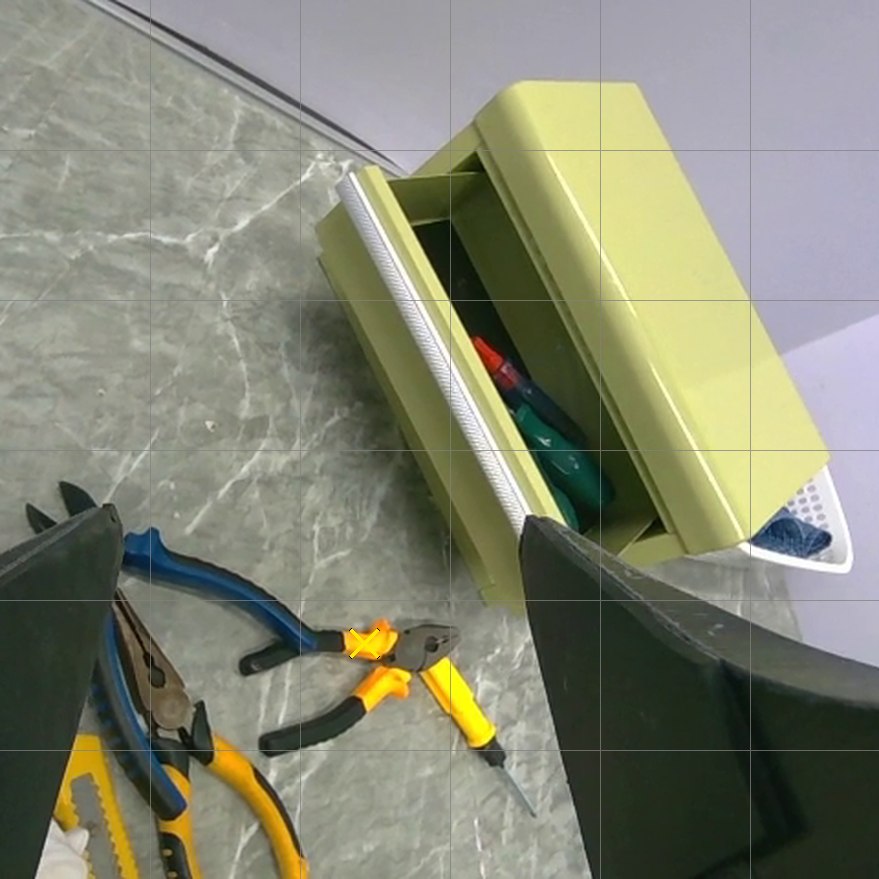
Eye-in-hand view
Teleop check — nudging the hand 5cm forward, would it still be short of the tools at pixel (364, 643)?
yes
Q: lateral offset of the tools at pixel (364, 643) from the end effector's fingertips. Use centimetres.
right by 1.5cm
